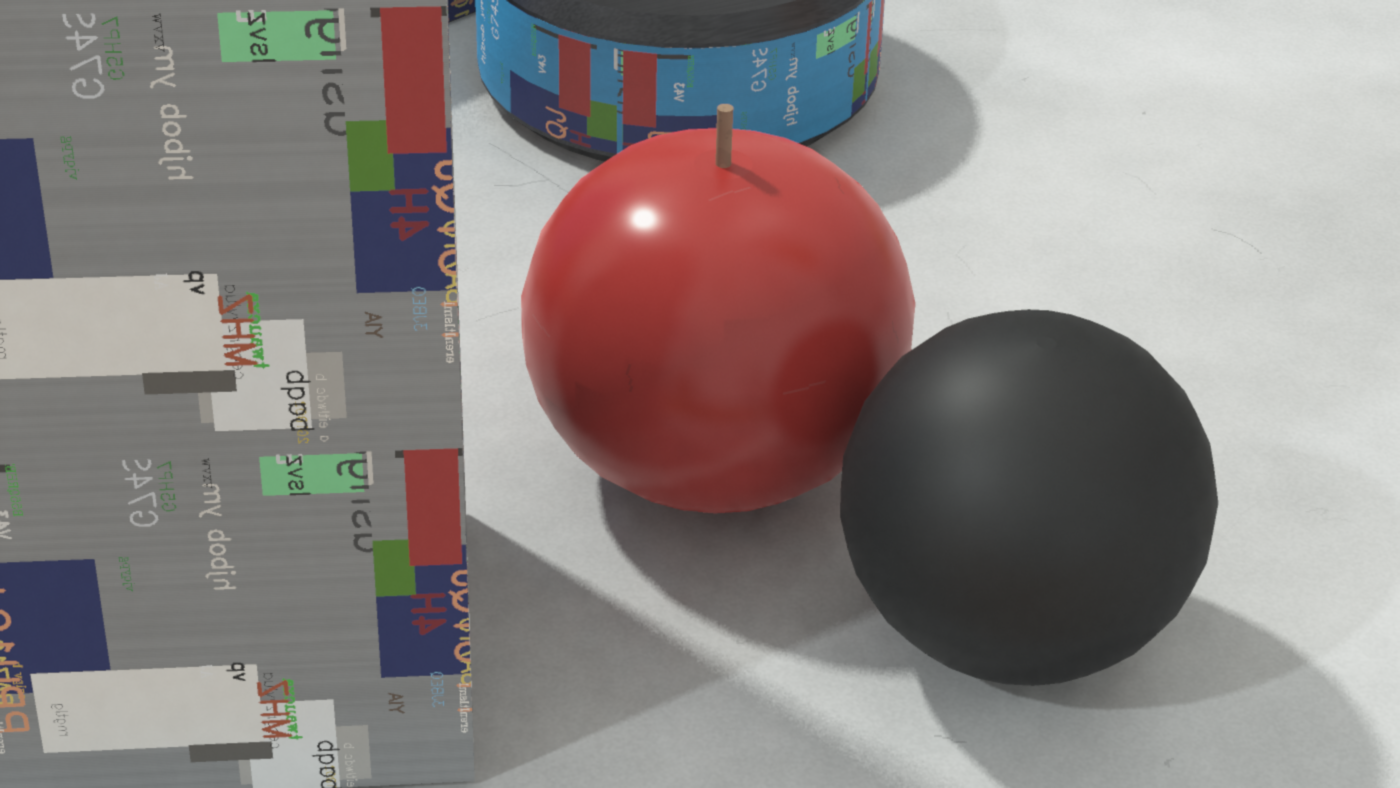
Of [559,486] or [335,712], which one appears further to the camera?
[559,486]

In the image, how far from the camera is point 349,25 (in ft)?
1.01

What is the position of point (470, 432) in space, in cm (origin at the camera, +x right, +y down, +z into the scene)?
(-4.0, 0.7, 45.1)

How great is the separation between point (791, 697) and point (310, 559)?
84 mm

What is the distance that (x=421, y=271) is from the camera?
328mm

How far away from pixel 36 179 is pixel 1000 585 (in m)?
0.14

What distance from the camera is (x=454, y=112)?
1.771 ft

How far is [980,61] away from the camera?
1.847ft

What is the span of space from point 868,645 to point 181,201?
5.59 inches

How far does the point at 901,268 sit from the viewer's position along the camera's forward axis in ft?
1.37

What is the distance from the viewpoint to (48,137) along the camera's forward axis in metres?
0.31

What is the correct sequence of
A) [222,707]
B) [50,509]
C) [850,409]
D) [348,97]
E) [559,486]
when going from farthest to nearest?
[559,486]
[850,409]
[222,707]
[50,509]
[348,97]

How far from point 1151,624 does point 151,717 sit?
145 millimetres

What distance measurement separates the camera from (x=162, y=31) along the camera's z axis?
305 mm

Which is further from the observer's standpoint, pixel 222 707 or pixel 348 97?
pixel 222 707

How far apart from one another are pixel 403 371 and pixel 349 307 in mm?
12

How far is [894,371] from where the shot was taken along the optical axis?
0.39m

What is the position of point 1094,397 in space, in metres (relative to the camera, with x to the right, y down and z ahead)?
(0.056, 0.001, 0.371)

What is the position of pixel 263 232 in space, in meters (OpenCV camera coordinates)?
(-0.054, -0.020, 0.322)

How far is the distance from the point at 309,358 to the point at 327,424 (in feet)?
0.04

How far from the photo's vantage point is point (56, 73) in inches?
12.08

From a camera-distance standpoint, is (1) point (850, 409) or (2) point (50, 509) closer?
(2) point (50, 509)

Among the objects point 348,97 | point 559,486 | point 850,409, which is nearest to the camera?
point 348,97
